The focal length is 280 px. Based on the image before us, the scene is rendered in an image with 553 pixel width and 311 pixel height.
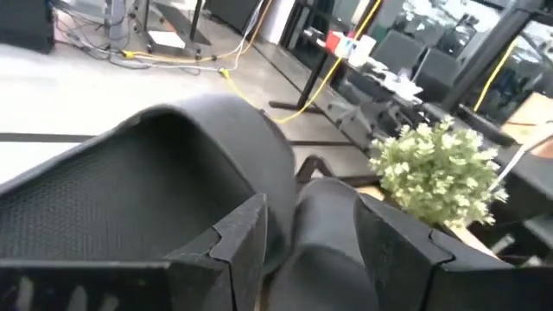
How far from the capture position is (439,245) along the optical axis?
64 mm

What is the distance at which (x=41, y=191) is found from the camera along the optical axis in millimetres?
121

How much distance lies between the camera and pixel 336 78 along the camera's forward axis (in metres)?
3.804

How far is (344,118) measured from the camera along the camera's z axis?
3361 millimetres

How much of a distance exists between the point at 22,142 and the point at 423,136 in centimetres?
185.2

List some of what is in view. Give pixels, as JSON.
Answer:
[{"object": "smooth black strap", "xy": [216, 151]}]

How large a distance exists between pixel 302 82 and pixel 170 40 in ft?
6.031

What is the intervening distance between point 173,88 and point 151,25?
1.289m

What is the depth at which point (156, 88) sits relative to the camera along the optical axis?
2.359 metres

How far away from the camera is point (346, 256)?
0.177 metres

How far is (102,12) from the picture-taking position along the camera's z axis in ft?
8.278

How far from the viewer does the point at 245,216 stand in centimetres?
8.7

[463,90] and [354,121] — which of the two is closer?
[463,90]

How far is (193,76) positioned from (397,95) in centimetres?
195.8

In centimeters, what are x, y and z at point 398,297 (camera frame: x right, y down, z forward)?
(3.1, 3.6, 7.2)

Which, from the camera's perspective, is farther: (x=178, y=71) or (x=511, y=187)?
(x=178, y=71)

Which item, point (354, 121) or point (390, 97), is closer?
point (390, 97)

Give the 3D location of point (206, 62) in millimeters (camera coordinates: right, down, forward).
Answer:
(-837, -1109, 3238)
